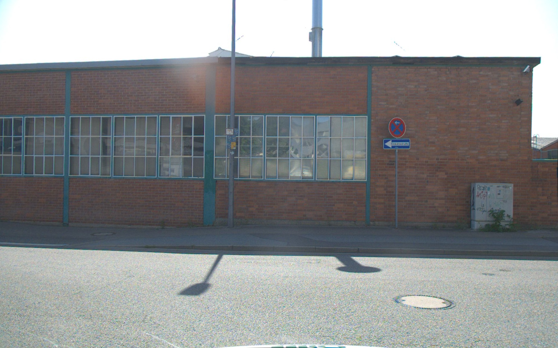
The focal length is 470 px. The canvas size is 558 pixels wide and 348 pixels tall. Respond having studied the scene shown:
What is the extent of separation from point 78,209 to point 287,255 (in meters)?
8.92

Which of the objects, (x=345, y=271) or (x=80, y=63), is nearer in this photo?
(x=345, y=271)

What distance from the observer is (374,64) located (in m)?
14.7

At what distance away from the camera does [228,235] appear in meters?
13.0

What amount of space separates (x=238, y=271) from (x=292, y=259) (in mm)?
1789

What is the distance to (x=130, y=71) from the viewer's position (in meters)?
15.6

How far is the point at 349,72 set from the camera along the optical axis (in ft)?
48.7

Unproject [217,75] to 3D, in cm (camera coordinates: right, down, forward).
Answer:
(-213, -294, 1505)

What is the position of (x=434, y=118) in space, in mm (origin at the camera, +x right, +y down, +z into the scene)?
(4701, -1565, 14651)

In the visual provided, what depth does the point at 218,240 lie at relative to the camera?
482 inches

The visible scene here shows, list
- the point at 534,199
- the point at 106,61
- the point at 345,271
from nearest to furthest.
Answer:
the point at 345,271, the point at 534,199, the point at 106,61

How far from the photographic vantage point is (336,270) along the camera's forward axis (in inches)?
340

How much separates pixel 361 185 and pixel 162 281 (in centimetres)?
863

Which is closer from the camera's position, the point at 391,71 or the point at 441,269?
the point at 441,269

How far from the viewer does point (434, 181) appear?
48.1ft

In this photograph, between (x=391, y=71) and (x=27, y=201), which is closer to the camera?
(x=391, y=71)

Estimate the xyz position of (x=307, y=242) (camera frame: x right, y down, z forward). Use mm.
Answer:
(586, 1713, 11742)

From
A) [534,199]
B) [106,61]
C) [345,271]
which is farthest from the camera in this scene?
[106,61]

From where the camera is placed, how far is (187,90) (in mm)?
15230

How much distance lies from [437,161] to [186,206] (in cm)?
811

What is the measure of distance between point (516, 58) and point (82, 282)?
1344 cm

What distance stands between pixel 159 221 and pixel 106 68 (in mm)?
5240

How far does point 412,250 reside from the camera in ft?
36.1
